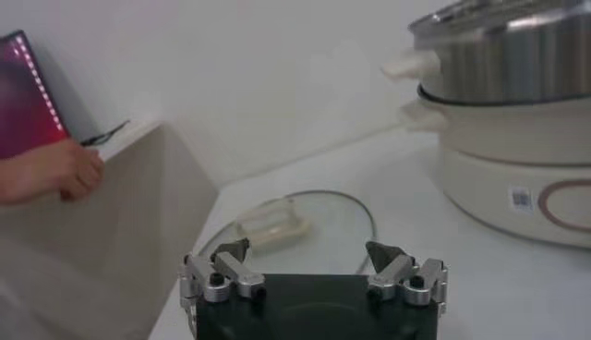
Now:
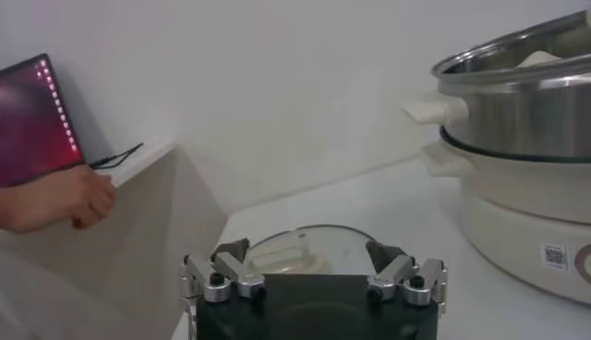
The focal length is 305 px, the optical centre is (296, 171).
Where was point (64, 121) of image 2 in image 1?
[47, 100]
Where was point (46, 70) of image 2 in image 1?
[23, 48]
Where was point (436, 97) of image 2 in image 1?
[411, 53]
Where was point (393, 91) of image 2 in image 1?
[377, 58]
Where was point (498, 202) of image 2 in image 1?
[470, 153]
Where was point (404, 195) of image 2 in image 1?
[388, 160]
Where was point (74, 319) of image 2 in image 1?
[75, 298]
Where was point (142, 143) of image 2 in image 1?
[129, 120]
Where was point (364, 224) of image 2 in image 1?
[350, 188]
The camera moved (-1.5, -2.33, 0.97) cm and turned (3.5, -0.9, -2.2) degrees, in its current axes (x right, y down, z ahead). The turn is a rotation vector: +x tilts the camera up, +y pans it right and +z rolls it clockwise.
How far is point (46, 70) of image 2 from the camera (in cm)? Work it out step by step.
Same point in image 1: (23, 48)
Lens distortion: small
Without the rotation = (23, 48) rotated by (-3.5, 0.9, 2.2) degrees = (42, 61)
Parallax in y = 61 - 70 = -9 px, too small to triangulate
Estimated depth ≈ 59.9 cm
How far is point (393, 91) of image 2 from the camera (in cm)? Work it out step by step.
Same point in image 1: (377, 58)
Lens distortion: small
Without the rotation = (377, 58) rotated by (-3.5, 0.9, 2.2) degrees = (384, 82)
Parallax in x = 384 - 393 = -9 px, too small to triangulate
Estimated depth ≈ 61.3 cm
